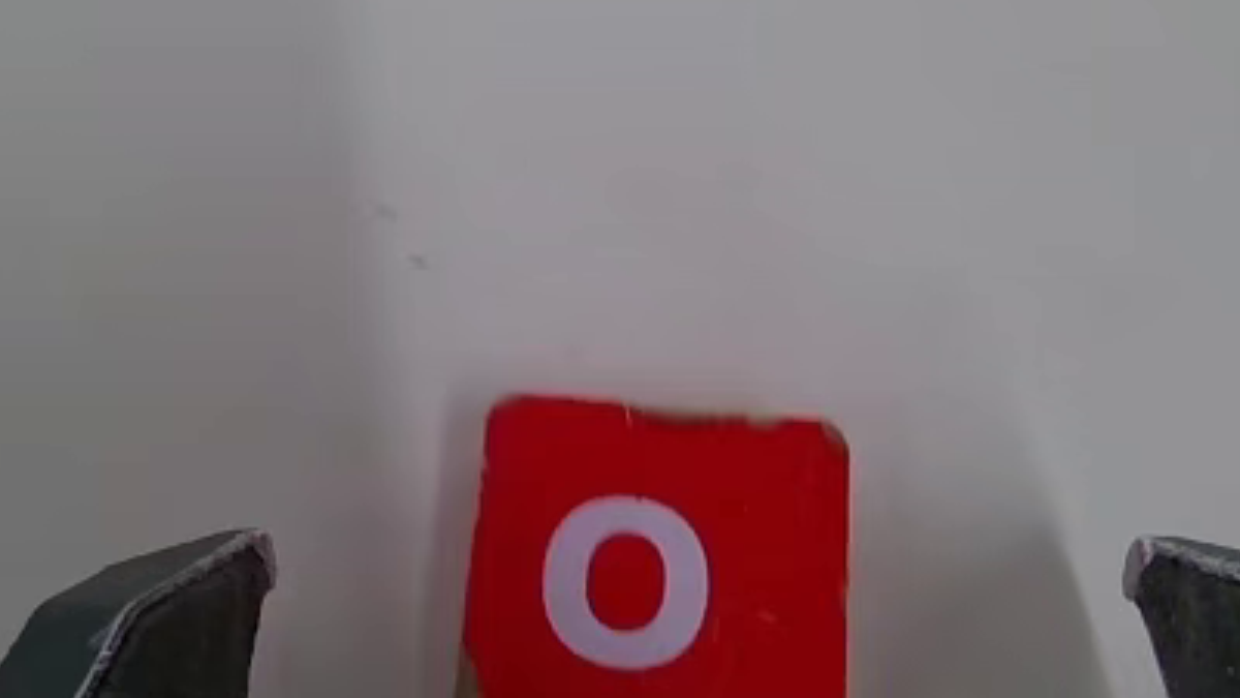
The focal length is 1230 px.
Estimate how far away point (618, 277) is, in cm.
12.2
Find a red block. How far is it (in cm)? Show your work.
Position in the image: (658, 569)
Endpoints: (472, 577), (843, 610)
Span in pixels = √((843 − 472)² + (610 − 577)²) = 372 px
Physical span ≈ 3.2 cm
Distance from the camera = focal length × physical span ÷ span in pixels = 1230 × 3.2 ÷ 372 = 10.6 cm
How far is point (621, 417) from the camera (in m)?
0.109
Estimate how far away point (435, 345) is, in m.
0.120
